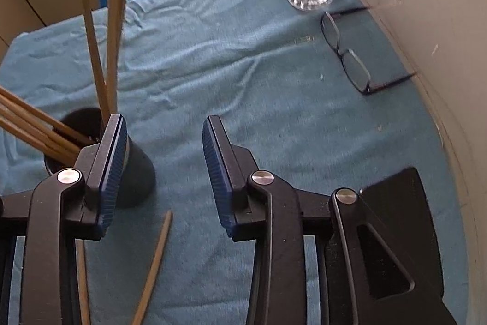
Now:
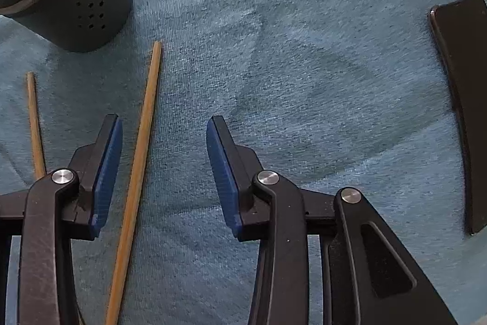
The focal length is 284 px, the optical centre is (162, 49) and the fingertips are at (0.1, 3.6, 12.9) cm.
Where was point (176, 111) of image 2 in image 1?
[177, 252]
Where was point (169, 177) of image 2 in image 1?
[169, 288]
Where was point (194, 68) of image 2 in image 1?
[191, 228]
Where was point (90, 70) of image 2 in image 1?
[123, 220]
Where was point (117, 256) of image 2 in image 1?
out of view
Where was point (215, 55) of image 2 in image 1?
[204, 222]
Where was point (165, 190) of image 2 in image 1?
[165, 295]
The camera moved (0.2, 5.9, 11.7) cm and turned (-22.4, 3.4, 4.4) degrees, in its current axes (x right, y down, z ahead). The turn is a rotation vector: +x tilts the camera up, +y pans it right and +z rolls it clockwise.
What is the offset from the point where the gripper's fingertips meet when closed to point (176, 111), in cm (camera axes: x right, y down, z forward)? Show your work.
Same point in image 1: (177, 252)
Lens distortion: too large to triangulate
Estimated depth ≈ 16.8 cm
Right of the camera = (x − centre x) × depth ÷ focal length = (176 − 162) × 16.8 ÷ 284 = 0.8 cm
Down from the camera = (y − centre y) × depth ÷ focal length = (111 − 49) × 16.8 ÷ 284 = 3.7 cm
From the fingertips = (right, down, depth) − fingertips = (0.8, 3.7, 16.8) − (0.1, 3.6, 12.9) = (0.7, 0.1, 3.9) cm
Between the fingers? no
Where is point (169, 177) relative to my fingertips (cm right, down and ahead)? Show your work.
Same point in image 1: (169, 288)
Lens distortion: too large to triangulate
Estimated depth ≈ 15.4 cm
Right of the camera ≈ 0.4 cm
Down from the camera ≈ 7.5 cm
From the fingertips = (right, down, depth) − fingertips = (0.4, 7.5, 15.4) − (0.1, 3.6, 12.9) = (0.3, 3.9, 2.5) cm
Between the fingers? no
